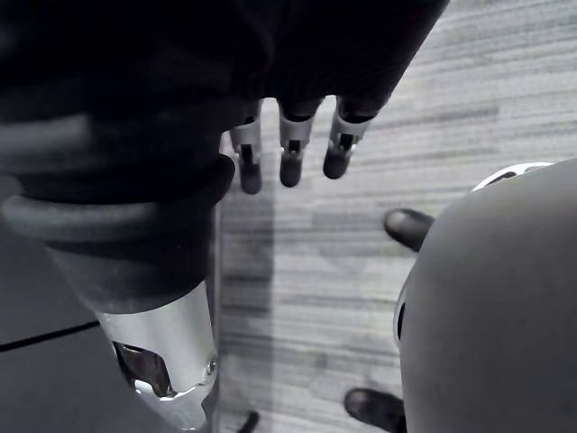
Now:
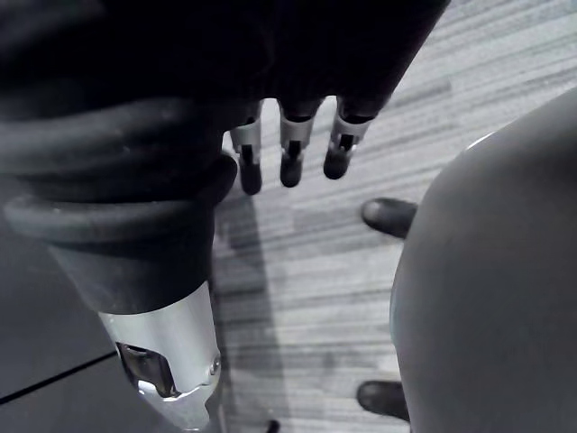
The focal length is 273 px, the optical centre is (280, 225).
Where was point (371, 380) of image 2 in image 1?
[362, 387]
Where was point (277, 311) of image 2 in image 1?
[278, 304]
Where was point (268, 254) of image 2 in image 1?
[279, 245]
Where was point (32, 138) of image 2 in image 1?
on the gripper
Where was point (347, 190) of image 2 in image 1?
[374, 195]
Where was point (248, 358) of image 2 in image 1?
[239, 346]
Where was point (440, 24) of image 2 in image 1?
[499, 47]
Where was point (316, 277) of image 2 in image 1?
[325, 277]
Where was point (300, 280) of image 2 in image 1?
[307, 277]
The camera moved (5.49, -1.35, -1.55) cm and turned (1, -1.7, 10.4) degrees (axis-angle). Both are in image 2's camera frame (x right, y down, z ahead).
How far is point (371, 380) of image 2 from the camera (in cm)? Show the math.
In image 1: (362, 387)
Lens distortion: small
Without the rotation = (362, 387) rotated by (-1, 1.7, -10.4) degrees = (401, 377)
Disparity in x = 401 - 371 = 30 px
Pixels from centre = 401 - 280 = 121 px
Depth = (focal length * move right - pixels from centre * move ahead) / disparity = (273 * 5.49 - 121 * (-1.55)) / 30 = (1498.77 - (-187.55)) / 30 = 1686.32 / 30 = 56.2 cm
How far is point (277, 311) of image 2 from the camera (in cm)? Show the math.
In image 1: (278, 304)
Lens distortion: small
Without the rotation = (278, 304) rotated by (-1, 1.7, -10.4) degrees = (301, 308)
Disparity in x = 301 - 277 = 24 px
Pixels from centre = 301 - 280 = 21 px
Depth = (focal length * move right - pixels from centre * move ahead) / disparity = (273 * 5.49 - 21 * (-1.55)) / 24 = (1498.77 - (-32.55)) / 24 = 1531.32 / 24 = 63.8 cm
